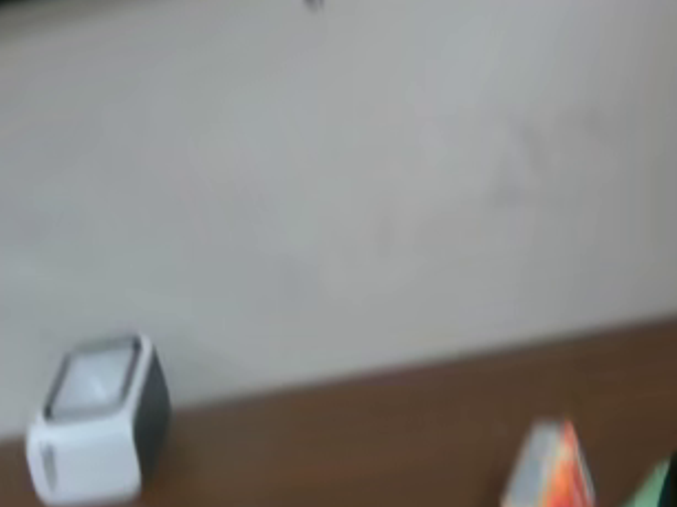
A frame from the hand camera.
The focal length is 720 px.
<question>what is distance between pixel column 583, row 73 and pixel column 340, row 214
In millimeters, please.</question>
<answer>234</answer>
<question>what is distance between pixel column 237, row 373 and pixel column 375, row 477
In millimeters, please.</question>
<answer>211</answer>
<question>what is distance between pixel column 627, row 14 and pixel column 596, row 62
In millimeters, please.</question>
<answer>44</answer>
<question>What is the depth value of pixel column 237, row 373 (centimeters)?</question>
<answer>68.0</answer>
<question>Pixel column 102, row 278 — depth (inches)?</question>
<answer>25.9</answer>
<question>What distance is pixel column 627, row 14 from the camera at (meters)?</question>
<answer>0.574</answer>
